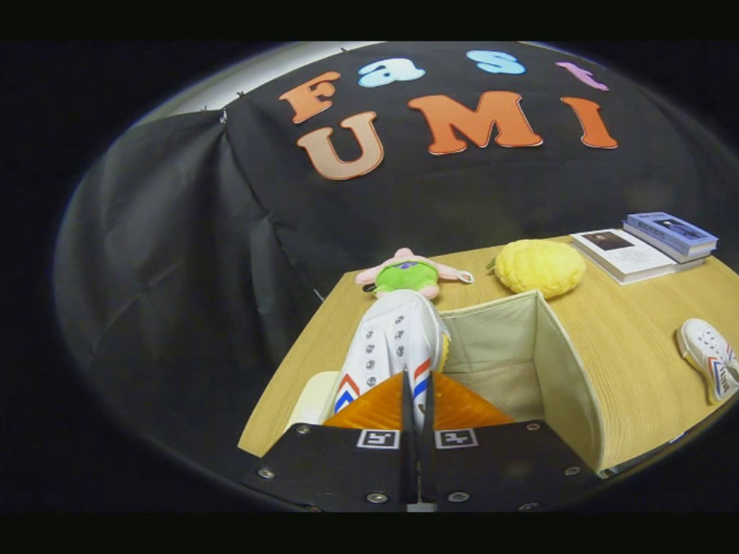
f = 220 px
How far into the scene is the open beige storage box near (528,345), counting from the camera in millimetres? Leave out the unit.
186
Ranking the yellow plush near (540,265) and the spot at (309,338) by distance from the camera, which comes out farther?
spot at (309,338)
Going by depth from the camera, is the spot at (554,217) the nearer one relative to the spot at (549,281)?
No.
How far does the spot at (426,168) lie from the point of view of this shot in millimetres? Leave out the unit.
536
